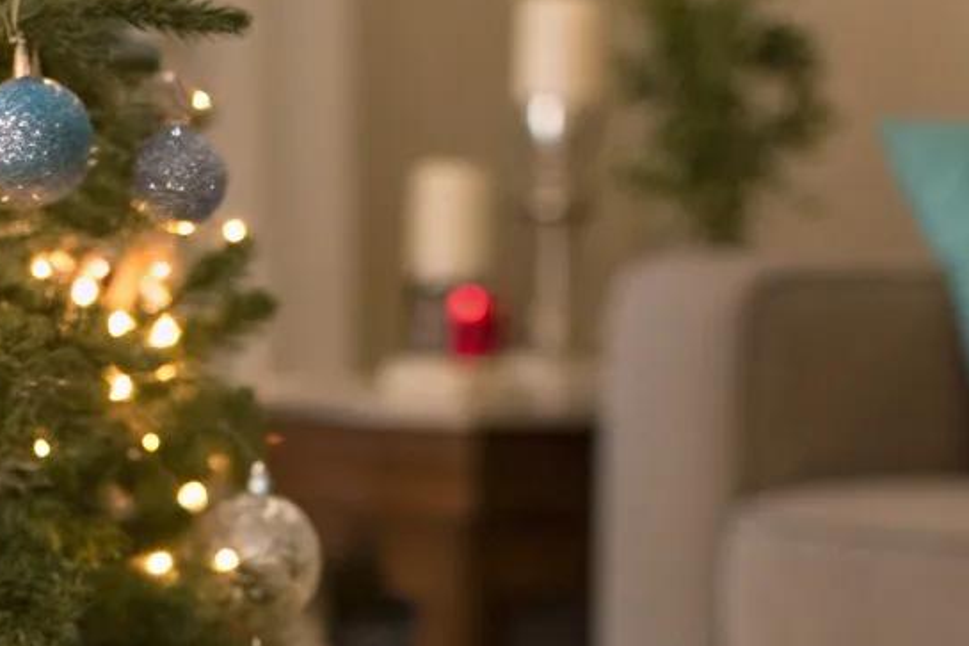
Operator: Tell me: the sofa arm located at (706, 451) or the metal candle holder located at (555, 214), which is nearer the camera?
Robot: The sofa arm is closer.
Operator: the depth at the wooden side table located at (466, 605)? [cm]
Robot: The wooden side table located at (466, 605) sits about 429.6 centimetres away.
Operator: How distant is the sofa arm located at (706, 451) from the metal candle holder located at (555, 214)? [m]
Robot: I'd say 0.863 metres.
